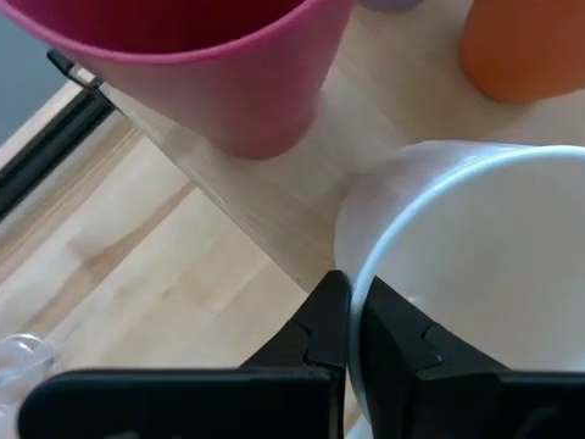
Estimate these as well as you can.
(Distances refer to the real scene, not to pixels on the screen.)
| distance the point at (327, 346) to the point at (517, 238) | 4.0 in. |
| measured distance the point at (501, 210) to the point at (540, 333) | 1.8 in. |
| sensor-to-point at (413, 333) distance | 2.6 in. |
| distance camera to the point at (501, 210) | 5.2 in. |
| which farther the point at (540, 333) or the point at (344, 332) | The point at (540, 333). |
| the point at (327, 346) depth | 2.5 in. |
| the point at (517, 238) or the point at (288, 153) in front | The point at (517, 238). |
